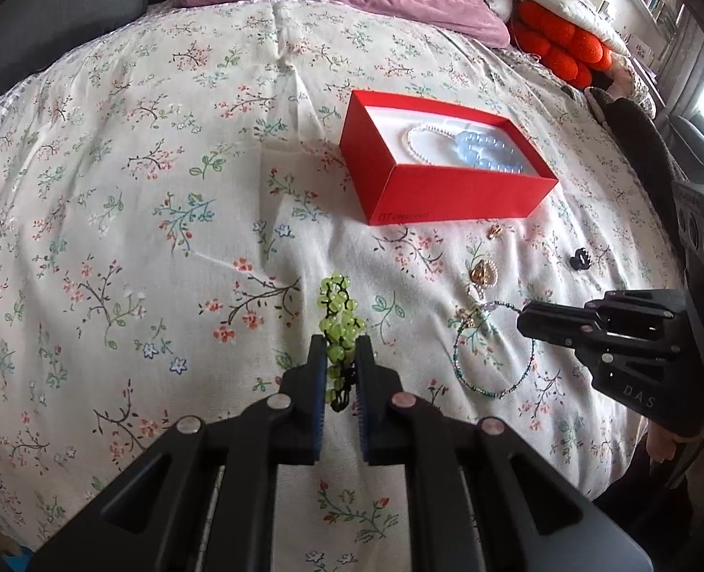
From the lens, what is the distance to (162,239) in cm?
15.8

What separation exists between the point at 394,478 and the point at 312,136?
0.256 meters

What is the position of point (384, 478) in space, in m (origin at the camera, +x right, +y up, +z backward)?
(0.018, -0.103, -0.131)

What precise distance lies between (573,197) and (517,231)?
0.177 meters

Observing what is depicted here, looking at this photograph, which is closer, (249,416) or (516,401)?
(249,416)

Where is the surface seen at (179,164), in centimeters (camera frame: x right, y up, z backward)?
(-13.2, 9.2, -18.1)

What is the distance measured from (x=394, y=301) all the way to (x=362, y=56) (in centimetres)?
33.1

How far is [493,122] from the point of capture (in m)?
0.241

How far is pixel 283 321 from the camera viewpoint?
6.20 inches

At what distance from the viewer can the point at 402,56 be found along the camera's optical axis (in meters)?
0.322

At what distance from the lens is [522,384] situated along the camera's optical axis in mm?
174

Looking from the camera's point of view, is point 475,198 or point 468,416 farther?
point 475,198

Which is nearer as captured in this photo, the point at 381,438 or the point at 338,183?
the point at 381,438

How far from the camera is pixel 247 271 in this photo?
0.163m

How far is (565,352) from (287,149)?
282 millimetres

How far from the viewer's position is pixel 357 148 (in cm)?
19.7

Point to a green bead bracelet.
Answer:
[337,310]

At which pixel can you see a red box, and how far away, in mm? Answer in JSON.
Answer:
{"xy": [446, 200], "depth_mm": 194}

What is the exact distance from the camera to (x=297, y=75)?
0.840ft
